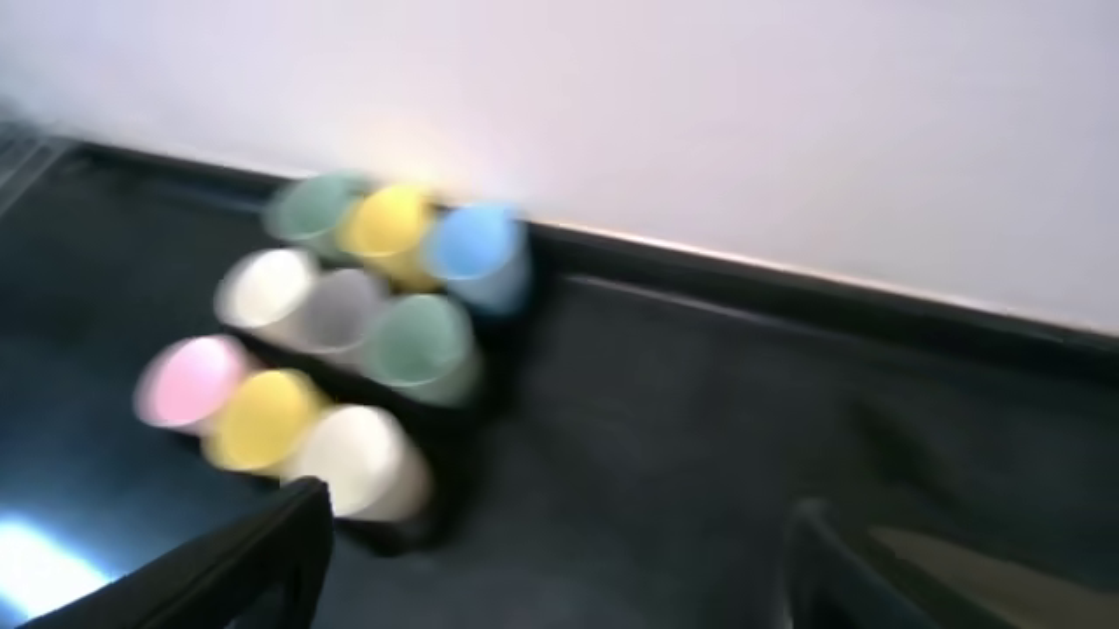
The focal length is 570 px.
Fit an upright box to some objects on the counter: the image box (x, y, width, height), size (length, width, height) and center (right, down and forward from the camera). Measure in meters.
green cup: [360, 294, 123, 113], [0.079, 0.073, 0.086], [-0.093, 0.041, 0.453] m
blue cup: [425, 203, 107, 115], [0.081, 0.080, 0.084], [-0.056, -0.036, 0.488] m

